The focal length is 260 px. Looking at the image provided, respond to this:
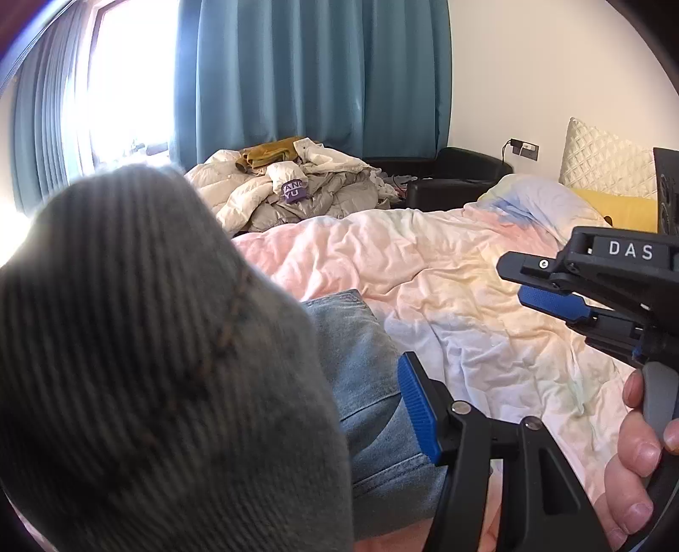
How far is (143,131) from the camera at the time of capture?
3.108ft

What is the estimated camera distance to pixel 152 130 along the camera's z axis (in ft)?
3.149
